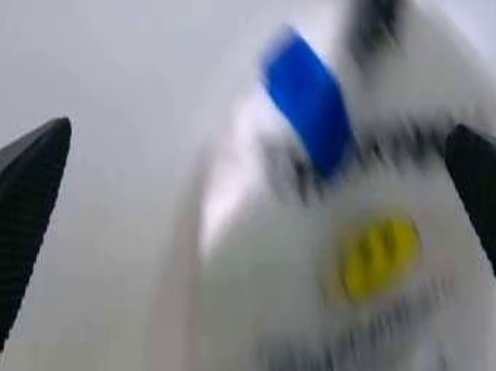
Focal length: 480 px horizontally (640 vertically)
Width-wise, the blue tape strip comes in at 2 in.
